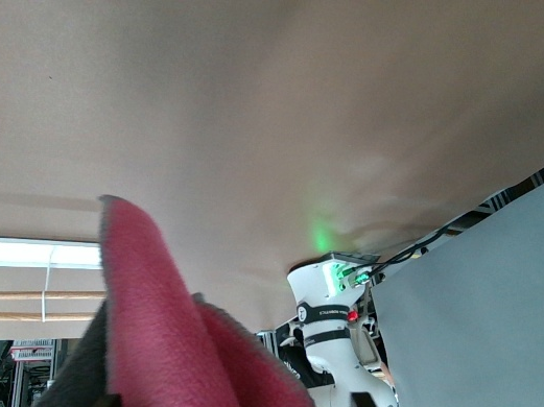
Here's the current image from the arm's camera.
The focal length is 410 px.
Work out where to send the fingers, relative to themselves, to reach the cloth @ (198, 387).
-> 1.4 centimetres to the left, 1.1 centimetres up, 1.3 centimetres back
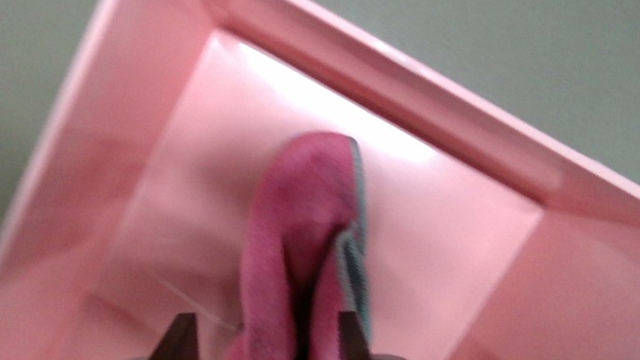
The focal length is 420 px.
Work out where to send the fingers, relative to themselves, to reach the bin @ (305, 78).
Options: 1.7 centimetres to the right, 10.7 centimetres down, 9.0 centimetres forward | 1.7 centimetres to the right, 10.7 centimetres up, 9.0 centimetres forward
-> 1.7 centimetres to the right, 10.7 centimetres up, 9.0 centimetres forward
